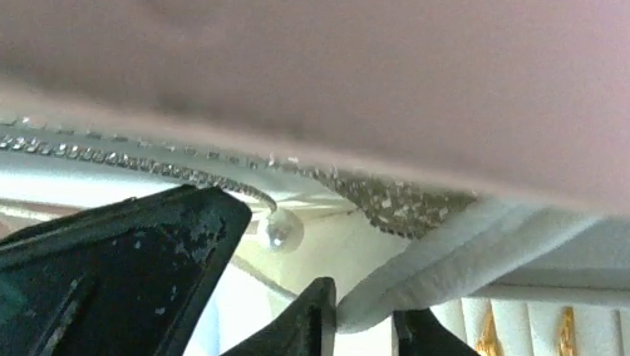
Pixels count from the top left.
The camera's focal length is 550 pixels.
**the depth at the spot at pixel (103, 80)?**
Approx. 2.6 inches.

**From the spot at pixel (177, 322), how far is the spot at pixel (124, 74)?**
Approx. 2.7 inches.

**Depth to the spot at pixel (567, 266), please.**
Approx. 4.7 inches.

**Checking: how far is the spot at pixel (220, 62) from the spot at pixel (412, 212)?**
Approx. 2.5 inches.

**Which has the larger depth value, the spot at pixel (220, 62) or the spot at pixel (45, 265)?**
The spot at pixel (45, 265).

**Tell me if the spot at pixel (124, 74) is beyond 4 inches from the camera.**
No.

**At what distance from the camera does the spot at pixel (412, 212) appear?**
Approx. 4.7 inches.

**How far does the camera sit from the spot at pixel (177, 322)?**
Approx. 4.7 inches.

